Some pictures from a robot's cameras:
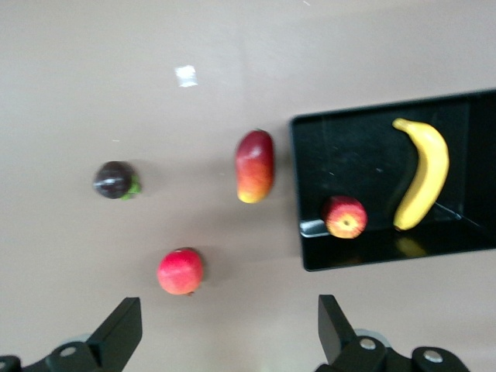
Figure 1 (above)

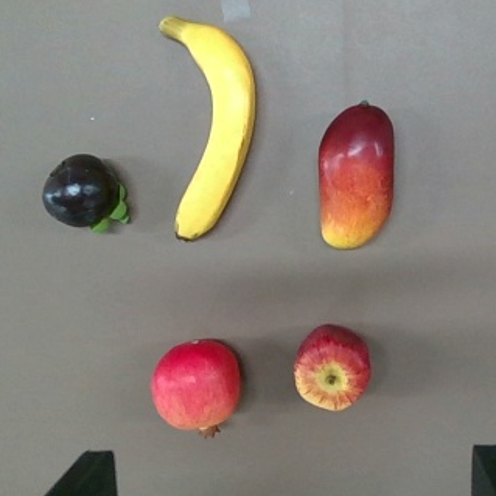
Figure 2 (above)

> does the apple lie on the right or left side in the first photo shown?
Right.
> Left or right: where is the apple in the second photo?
Right.
